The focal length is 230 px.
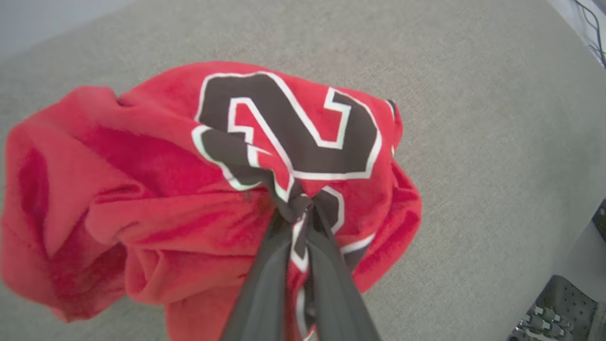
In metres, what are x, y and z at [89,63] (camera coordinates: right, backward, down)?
(-0.196, -0.204, -0.091)

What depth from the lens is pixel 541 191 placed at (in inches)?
9.30

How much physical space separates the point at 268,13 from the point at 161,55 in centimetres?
11.3

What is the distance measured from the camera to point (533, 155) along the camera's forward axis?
0.24m

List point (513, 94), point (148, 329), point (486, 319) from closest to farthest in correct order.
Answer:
point (148, 329)
point (486, 319)
point (513, 94)

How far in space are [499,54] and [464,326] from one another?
30.3cm

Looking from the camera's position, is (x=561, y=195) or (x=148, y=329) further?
(x=561, y=195)

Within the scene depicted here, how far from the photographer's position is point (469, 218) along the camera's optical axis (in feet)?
0.68

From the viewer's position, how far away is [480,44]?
27.3 centimetres

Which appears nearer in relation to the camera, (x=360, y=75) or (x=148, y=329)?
(x=148, y=329)

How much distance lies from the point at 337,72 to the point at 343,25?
0.205 ft

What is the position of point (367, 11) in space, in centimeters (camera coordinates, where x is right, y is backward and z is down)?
(7.2, -25.5, -16.8)

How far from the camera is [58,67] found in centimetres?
20.3

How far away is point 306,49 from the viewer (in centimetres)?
22.6

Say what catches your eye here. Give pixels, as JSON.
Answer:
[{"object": "big black number", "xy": [293, 128]}, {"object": "garment", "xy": [156, 189]}]

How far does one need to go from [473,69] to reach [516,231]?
0.18 metres

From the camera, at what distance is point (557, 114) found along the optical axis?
269 mm

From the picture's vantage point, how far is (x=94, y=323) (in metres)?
0.14
